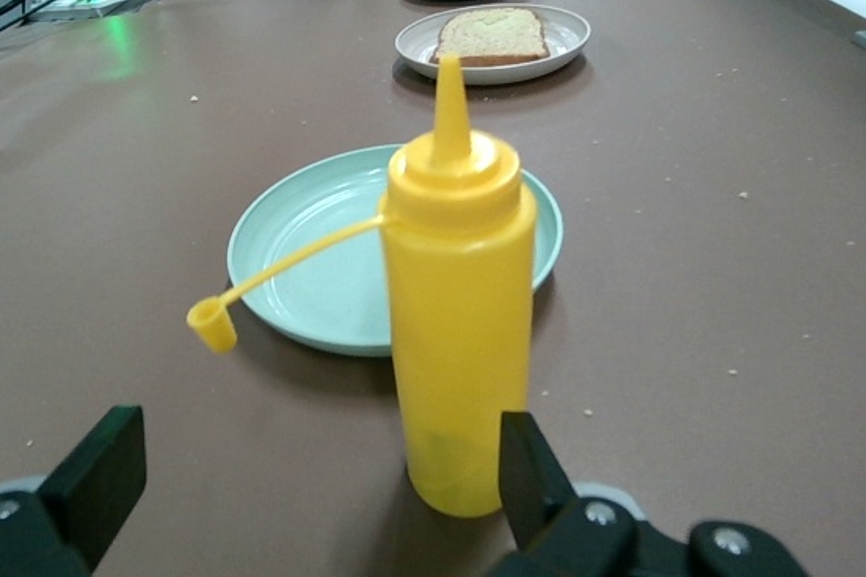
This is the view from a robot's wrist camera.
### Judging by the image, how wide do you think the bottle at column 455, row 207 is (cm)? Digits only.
4.3

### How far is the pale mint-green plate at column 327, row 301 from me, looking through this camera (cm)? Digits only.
34.6

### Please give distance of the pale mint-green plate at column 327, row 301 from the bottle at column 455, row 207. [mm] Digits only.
199

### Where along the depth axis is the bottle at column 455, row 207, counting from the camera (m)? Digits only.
0.160

